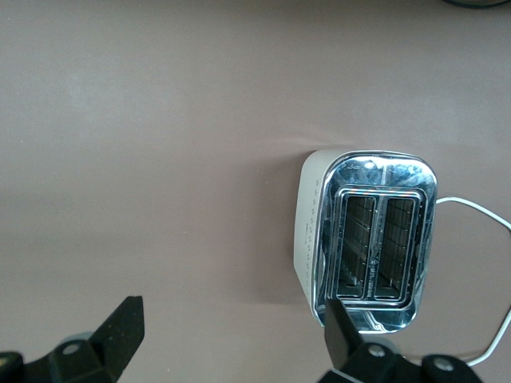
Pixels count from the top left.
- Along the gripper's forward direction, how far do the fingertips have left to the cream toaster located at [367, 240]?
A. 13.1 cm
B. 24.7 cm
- B. 24.7 cm
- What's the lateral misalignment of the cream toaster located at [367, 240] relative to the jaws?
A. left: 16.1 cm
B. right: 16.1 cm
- B. right: 16.1 cm
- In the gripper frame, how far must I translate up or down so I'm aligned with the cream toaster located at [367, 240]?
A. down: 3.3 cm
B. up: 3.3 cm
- A. down: 3.3 cm
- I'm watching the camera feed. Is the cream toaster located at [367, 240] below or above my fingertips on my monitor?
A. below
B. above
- B. above
